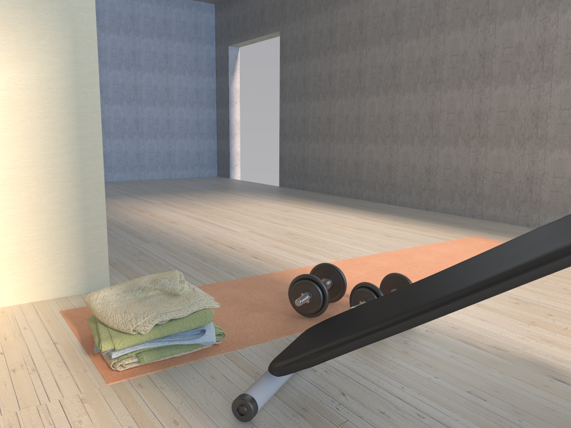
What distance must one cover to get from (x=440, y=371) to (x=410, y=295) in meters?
0.42

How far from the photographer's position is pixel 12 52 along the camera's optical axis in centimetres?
196

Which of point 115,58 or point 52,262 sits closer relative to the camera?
point 52,262

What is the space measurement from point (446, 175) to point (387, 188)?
2.49ft

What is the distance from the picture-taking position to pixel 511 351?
1.67 metres

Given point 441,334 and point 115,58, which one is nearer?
point 441,334

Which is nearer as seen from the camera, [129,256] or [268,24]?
[129,256]

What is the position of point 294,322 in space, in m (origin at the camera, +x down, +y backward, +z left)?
(0.42, -1.91, -0.04)

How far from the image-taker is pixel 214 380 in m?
1.46

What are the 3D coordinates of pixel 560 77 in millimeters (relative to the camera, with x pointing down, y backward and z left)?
(-1002, -3635, -2019)

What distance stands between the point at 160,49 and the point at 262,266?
585 cm

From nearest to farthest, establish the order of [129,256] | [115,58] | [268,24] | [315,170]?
[129,256] < [315,170] < [268,24] < [115,58]

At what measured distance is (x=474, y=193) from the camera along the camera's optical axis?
431 cm

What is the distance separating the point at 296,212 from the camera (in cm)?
459

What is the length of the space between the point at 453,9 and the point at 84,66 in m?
3.41

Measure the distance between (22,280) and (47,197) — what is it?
1.21ft

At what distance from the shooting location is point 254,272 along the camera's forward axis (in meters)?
2.61

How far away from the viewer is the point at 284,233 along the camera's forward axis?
3.62 metres

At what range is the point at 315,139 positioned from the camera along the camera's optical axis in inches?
240

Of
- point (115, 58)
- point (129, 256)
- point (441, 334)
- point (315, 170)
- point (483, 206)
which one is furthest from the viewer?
point (115, 58)

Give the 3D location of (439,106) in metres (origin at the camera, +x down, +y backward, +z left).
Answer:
(-0.99, -4.54, -1.41)

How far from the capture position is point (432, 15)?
4.51 meters

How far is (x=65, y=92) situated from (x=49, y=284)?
0.83 metres
